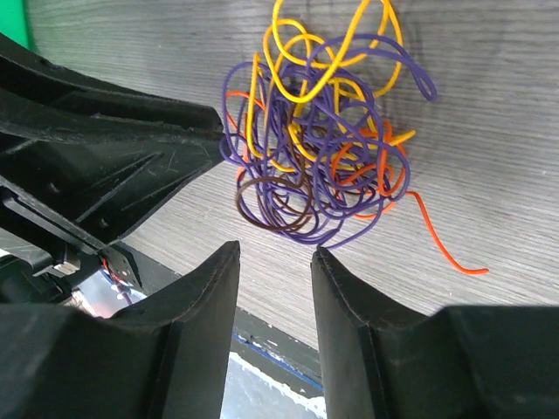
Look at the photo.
<question>Depth to the surface at [371, 193], please.</question>
<answer>Maybe 15.8 centimetres.</answer>
<question>Say the depth of the surface at [274, 108].</question>
<answer>16.0 centimetres from the camera.</answer>
<question>Between the surface at [360, 58] and the surface at [67, 298], which is further from where the shot was taken?</question>
<answer>The surface at [67, 298], I'd say.</answer>
<question>By what amount is the surface at [168, 311] deeper than the surface at [58, 369]?</question>
<answer>Depth difference is 4.0 centimetres.</answer>
<question>Guess how far the surface at [544, 388] is from the lens.</question>
<answer>Looks like 3.0 centimetres.</answer>
<question>Estimate the real-world distance between the surface at [371, 193] and the surface at [544, 388].</question>
<answer>The distance is about 13.2 centimetres.</answer>
